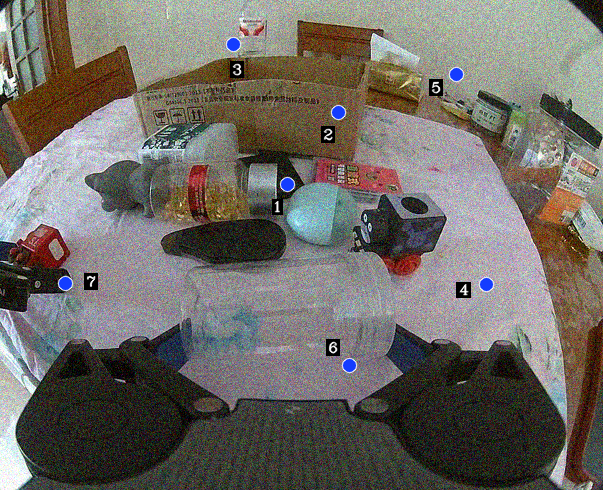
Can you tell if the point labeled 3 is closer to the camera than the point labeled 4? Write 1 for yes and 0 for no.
0
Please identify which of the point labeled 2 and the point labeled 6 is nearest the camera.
point labeled 6
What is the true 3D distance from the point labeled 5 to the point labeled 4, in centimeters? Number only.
133.8
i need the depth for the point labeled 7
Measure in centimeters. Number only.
15.6
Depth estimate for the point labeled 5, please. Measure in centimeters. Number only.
94.8
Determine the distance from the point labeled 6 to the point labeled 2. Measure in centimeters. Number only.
20.1
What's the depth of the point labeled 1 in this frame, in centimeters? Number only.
22.7
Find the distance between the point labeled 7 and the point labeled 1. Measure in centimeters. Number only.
19.4
